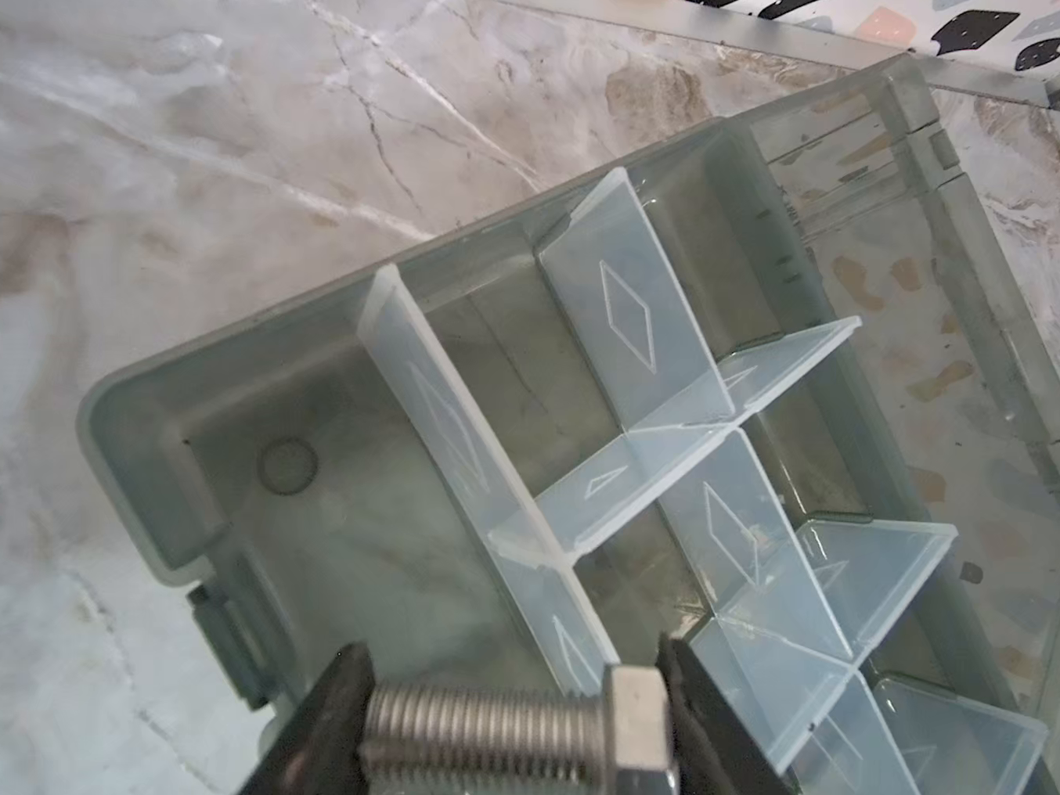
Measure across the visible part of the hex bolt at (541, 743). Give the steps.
Physical span ≈ 4.7 cm
Opposite edges: (362, 743), (672, 743)
Span in the image = 672 − 362 = 310 px
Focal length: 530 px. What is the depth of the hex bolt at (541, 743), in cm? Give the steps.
Depth = focal length × physical span ÷ span in the image = 530 × 4.7 ÷ 310 = 8.0 cm
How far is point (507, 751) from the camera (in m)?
0.080
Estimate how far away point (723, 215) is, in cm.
19.5
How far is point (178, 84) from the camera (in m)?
0.156
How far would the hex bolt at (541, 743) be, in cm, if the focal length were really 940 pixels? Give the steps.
Depth = focal length × physical span ÷ span in the image = 940 × 4.7 ÷ 310 = 14.3 cm
